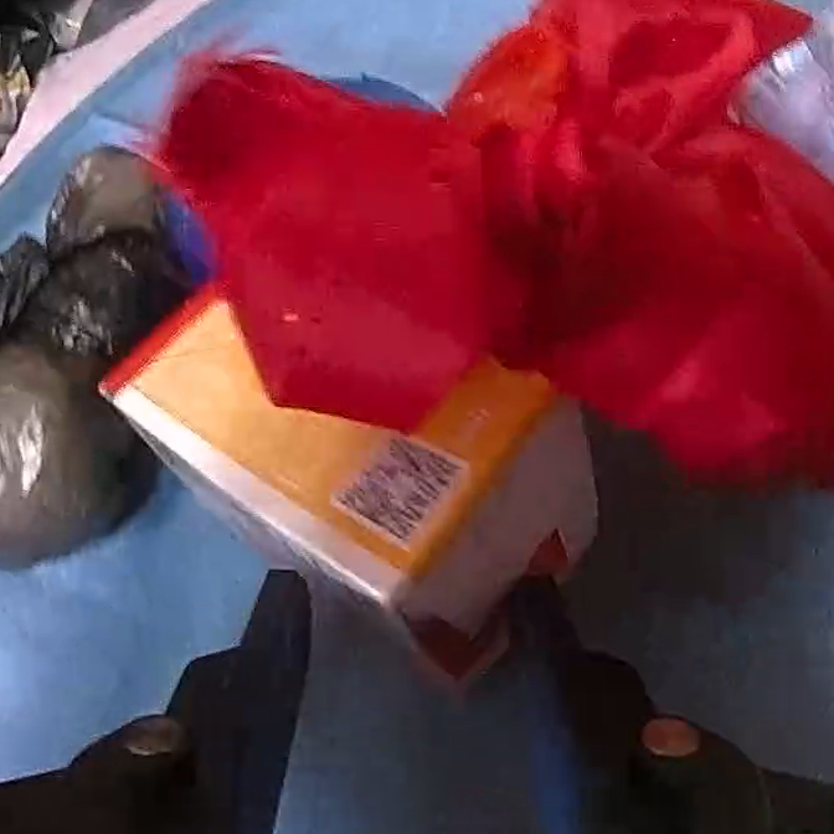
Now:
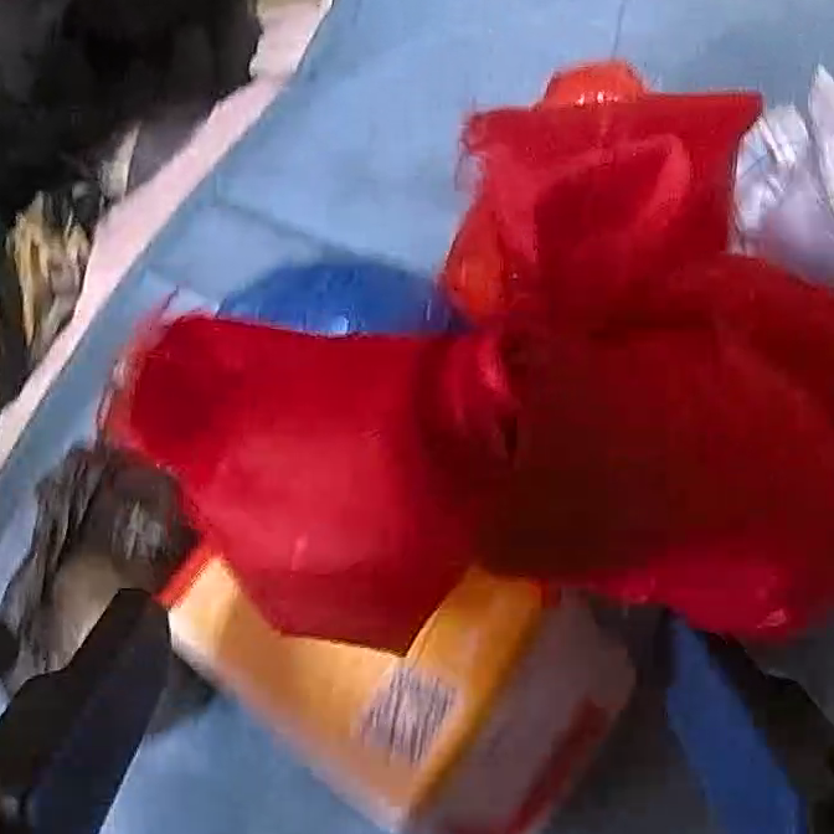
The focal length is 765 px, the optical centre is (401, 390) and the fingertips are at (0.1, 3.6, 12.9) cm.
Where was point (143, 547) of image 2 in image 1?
[84, 342]
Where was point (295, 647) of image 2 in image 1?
[278, 421]
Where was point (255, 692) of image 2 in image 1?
[223, 466]
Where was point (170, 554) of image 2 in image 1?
[112, 347]
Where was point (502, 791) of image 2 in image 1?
[478, 591]
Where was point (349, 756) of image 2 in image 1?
[331, 524]
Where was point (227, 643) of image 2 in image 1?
[196, 417]
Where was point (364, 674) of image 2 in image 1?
[354, 449]
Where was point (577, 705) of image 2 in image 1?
[544, 530]
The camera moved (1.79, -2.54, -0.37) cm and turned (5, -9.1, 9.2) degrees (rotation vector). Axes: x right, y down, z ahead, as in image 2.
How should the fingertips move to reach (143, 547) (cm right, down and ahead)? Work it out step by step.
Same point in image 1: (84, 342)
Lens distortion: too large to triangulate
Depth ≈ 19.3 cm
Right of the camera ≈ -6.9 cm
Down from the camera ≈ 4.2 cm
Offset = (right, down, depth) − fingertips = (-6.9, 4.2, 19.3) − (0.1, 3.6, 12.9) = (-7.0, 0.6, 6.4) cm
Is that point where the fingertips would close? no
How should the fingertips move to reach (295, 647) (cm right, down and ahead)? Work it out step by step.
Same point in image 1: (278, 421)
Lens distortion: too large to triangulate
Depth ≈ 12.5 cm
Right of the camera ≈ -1.8 cm
Down from the camera ≈ 4.4 cm
Offset = (right, down, depth) − fingertips = (-1.8, 4.4, 12.5) − (0.1, 3.6, 12.9) = (-1.9, 0.8, -0.4) cm
Is that point where the fingertips would close? yes
